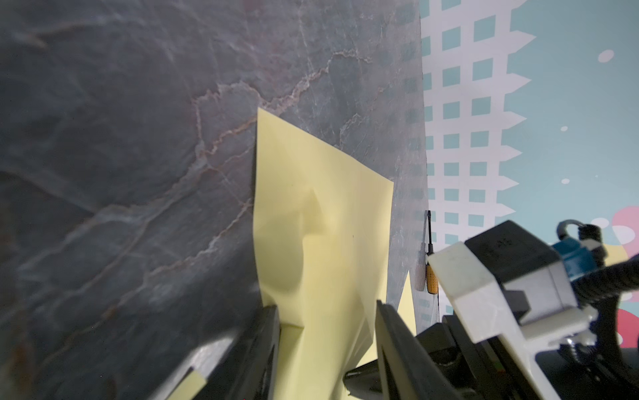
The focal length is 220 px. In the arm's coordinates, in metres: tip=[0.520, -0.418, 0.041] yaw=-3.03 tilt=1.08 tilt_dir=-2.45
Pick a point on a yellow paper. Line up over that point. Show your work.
Yellow paper: at (298, 229)
Going straight down, the gripper lands at: (288, 309)
Gap right in the image ≈ 0.006 m
Gap up in the image ≈ 0.035 m
Image right, in the arm's axes = (cos(yaw), sin(yaw)) = (cos(-3.03), sin(-3.03)) = (-0.994, -0.111)
Image up, in the arm's axes = (-sin(yaw), cos(yaw)) = (0.111, -0.994)
Move = gap right · image right + gap up · image up = 0.006 · (-0.994, -0.111) + 0.035 · (0.111, -0.994) = (-0.002, -0.035) m
New position = tip + move = (0.520, -0.418) + (-0.002, -0.035) = (0.518, -0.453) m
Length of the move = √((-0.002)² + (-0.035)²) = 0.035 m
Already lined up (within 0.02 m)? 0.035 ≥ 0.02, so no
